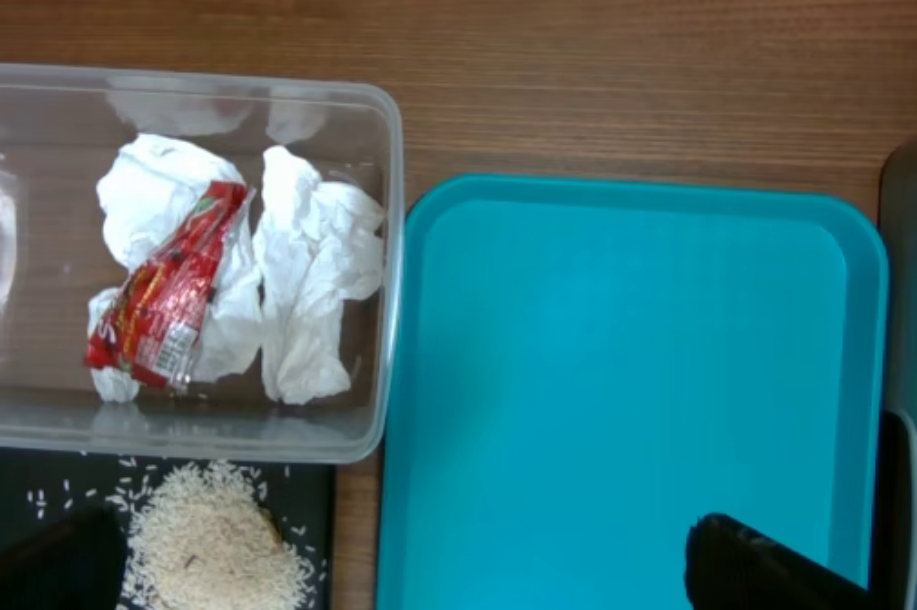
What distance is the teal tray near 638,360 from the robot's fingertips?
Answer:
About 320 mm.
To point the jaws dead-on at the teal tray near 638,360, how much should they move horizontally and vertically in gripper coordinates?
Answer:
Right by 147 mm, down by 113 mm.
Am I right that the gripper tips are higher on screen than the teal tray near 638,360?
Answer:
No.
